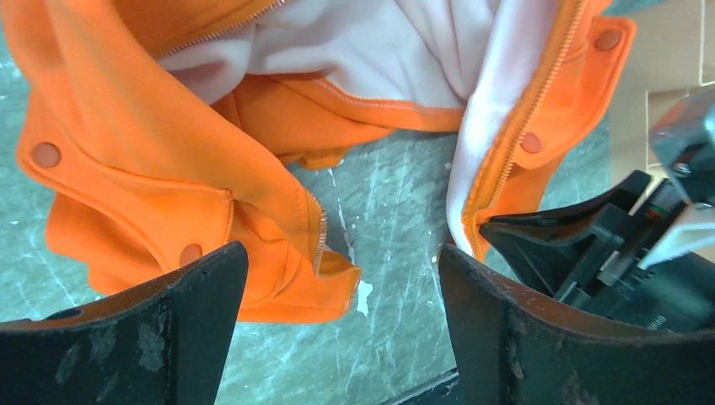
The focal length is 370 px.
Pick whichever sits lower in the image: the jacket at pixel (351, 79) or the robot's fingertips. The robot's fingertips.
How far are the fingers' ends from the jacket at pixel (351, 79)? 14.8 cm.
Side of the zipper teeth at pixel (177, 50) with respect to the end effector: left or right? Left.
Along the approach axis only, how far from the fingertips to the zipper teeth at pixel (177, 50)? 10.1 cm.
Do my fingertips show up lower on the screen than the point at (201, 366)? No.
